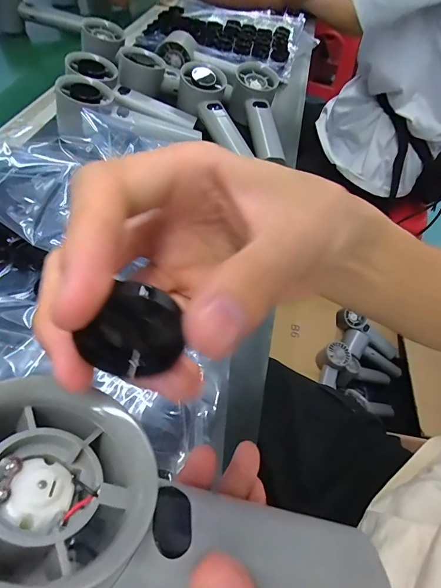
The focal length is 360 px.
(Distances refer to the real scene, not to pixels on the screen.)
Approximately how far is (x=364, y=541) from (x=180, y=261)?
13.5 centimetres

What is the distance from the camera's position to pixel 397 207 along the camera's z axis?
30.77 inches

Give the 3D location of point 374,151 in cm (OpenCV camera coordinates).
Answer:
(31.1, -28.8, 72.0)

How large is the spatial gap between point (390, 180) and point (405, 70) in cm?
20.2

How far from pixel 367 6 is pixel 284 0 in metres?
0.15

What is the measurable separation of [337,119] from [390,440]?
65.7 cm

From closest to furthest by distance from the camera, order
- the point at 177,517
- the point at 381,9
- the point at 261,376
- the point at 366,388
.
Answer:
the point at 177,517 → the point at 261,376 → the point at 381,9 → the point at 366,388

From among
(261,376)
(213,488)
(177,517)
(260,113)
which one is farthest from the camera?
(260,113)

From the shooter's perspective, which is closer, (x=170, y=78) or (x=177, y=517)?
(x=177, y=517)

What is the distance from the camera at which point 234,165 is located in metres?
0.13

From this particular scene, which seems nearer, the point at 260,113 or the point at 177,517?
the point at 177,517

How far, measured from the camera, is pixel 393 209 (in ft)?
2.56

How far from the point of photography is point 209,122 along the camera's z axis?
1.418 feet

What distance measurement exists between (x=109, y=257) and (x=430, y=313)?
24.1 cm

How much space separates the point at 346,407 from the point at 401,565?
0.690 ft

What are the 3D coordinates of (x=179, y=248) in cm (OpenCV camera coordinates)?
(-1.6, -1.8, 14.3)

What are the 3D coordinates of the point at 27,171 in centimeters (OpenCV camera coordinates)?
(-17.7, -11.2, 32.7)

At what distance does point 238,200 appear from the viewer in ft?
0.42

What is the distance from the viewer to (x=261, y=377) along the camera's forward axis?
0.26 m

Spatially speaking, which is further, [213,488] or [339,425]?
[339,425]

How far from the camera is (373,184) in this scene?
2.435 ft

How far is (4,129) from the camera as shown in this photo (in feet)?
1.40

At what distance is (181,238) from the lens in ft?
0.47
